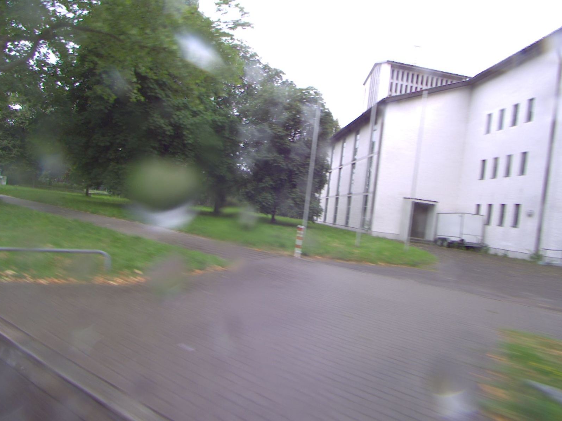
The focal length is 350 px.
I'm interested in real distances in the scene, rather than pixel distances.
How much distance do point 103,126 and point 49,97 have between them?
3.07m

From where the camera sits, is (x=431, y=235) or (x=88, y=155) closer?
(x=88, y=155)

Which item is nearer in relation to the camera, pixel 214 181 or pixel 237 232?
pixel 237 232

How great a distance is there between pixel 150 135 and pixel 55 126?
5.62m

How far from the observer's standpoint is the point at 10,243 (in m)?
7.65

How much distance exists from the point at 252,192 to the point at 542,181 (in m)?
16.6

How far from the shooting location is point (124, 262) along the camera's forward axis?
6651 mm

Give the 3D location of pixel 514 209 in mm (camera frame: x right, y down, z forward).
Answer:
(13822, -72, 20248)

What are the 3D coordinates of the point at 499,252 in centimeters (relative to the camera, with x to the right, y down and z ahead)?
(1344, 248, 2094)

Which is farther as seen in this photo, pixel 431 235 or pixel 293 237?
pixel 431 235

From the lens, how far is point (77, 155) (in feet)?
70.4

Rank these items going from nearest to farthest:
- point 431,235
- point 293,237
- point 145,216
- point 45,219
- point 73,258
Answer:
point 73,258, point 45,219, point 293,237, point 145,216, point 431,235

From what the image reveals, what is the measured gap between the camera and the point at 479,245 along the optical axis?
21.2 metres

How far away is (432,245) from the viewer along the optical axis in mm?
23389

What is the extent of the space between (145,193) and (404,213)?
17354 millimetres

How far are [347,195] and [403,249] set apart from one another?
17.1 m

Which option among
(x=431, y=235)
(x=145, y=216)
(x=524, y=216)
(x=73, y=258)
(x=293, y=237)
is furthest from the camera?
(x=431, y=235)

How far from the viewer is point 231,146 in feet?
84.8

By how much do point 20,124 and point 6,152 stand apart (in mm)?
3435

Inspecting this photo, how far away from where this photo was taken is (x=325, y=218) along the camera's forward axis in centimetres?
4090

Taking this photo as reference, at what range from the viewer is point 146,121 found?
20.5 metres

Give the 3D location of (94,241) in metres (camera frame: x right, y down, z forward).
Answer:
(-4.56, 0.74, 8.57)

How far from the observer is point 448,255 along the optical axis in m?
18.2
